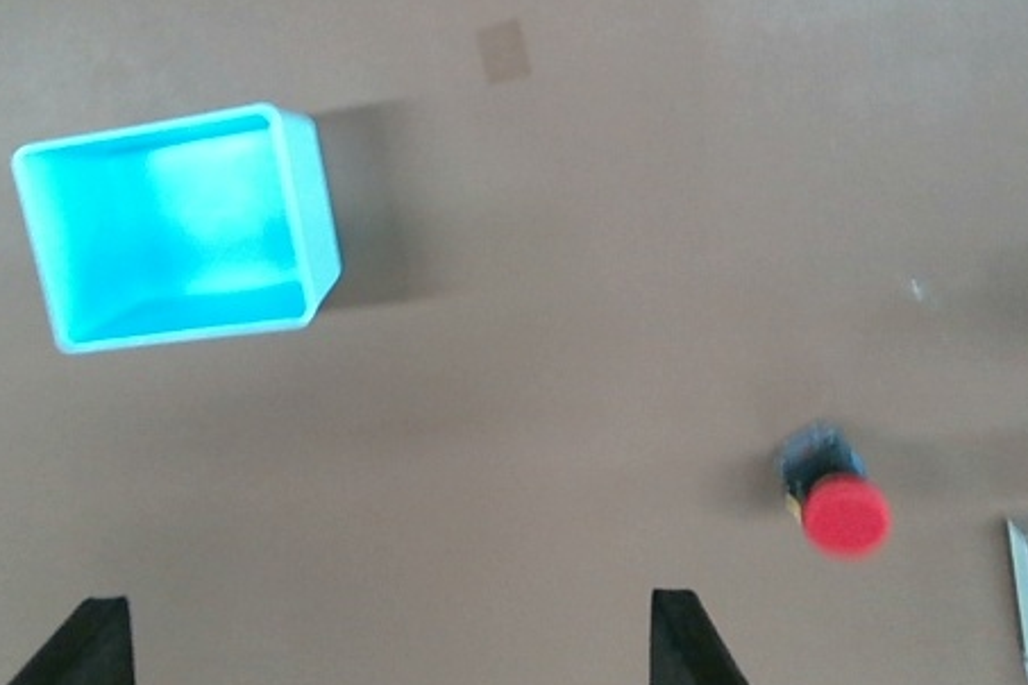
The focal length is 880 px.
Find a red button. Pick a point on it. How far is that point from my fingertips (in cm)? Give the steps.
Where the fingertips would meet: pixel (396, 614), depth ≈ 16.4 cm
Red button: pixel (845, 511), depth ≈ 39.6 cm
Forward = object depth − fingertip depth = 39.6 − 16.4 = 23.2 cm
Right of the fingertips ≈ 18.8 cm
Down from the fingertips ≈ 4.2 cm
Distance = √(forward² + right² + down²) = √(23.2² + 18.8² + 4.2²) = 30.2 cm
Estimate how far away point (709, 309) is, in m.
0.465
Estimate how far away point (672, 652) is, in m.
0.132
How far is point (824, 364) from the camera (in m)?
0.461
